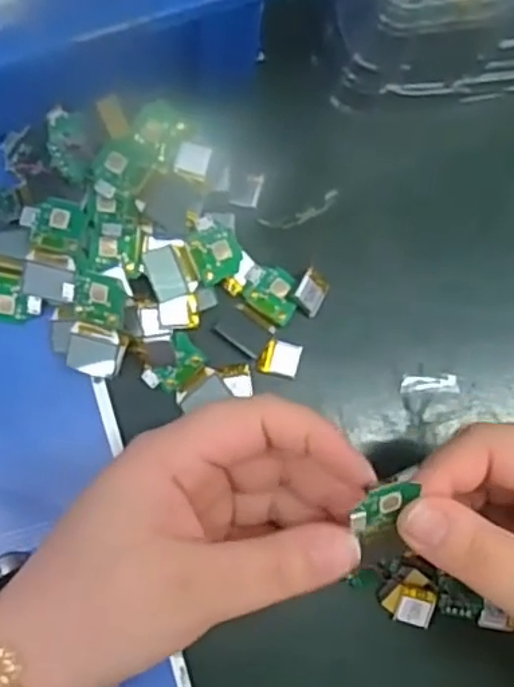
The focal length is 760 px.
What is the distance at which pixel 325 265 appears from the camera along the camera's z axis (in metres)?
0.335

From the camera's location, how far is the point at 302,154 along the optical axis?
1.121ft

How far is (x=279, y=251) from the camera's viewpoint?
333 millimetres

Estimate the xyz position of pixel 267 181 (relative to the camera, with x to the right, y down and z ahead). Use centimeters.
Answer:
(0.4, -6.6, 33.6)

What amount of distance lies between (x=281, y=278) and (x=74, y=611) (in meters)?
0.164

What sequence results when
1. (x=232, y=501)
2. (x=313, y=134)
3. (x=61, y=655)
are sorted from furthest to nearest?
(x=313, y=134) → (x=232, y=501) → (x=61, y=655)

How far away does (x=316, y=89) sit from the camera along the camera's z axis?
1.146ft

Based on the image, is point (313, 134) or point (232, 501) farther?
point (313, 134)

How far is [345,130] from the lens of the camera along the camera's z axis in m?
0.347

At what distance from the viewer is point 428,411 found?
328 millimetres

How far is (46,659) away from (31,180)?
0.192 m

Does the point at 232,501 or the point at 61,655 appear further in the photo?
the point at 232,501

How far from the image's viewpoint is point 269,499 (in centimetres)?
27.9

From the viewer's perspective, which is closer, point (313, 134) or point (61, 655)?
point (61, 655)

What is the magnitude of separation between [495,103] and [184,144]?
14.0cm

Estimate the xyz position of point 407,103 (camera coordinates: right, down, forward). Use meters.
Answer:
(0.066, -0.101, 0.350)

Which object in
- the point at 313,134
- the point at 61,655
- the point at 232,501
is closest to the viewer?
the point at 61,655

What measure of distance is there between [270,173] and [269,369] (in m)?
0.084

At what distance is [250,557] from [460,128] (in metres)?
0.219

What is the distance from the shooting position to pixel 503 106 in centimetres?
35.2

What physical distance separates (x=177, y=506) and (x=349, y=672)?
13.0 cm

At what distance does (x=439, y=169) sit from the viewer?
0.343m

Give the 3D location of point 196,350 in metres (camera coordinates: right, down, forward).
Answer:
(-0.025, 0.005, 0.318)
